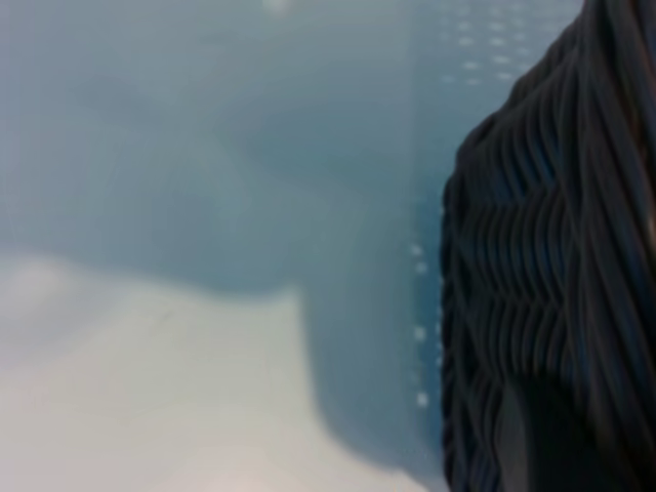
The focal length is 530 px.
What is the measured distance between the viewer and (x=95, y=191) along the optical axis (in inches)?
7.38

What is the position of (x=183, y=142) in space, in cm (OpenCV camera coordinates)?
(-5.5, -3.3, 19.5)

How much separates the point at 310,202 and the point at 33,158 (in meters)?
0.097

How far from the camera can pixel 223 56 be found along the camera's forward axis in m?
0.200

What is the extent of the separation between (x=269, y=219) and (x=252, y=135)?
0.032 metres

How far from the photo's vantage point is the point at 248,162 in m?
0.195

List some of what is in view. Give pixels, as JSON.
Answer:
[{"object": "wicker wall", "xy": [543, 267]}]

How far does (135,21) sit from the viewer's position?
0.195 metres

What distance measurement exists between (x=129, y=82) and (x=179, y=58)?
0.066 feet

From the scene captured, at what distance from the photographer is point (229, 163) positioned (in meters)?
0.194

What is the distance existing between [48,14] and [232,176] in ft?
0.285

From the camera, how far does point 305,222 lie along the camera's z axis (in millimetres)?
194

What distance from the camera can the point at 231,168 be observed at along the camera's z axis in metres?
0.194

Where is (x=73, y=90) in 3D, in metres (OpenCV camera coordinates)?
(-0.093, -0.051, 0.191)

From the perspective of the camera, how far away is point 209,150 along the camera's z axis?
0.195m
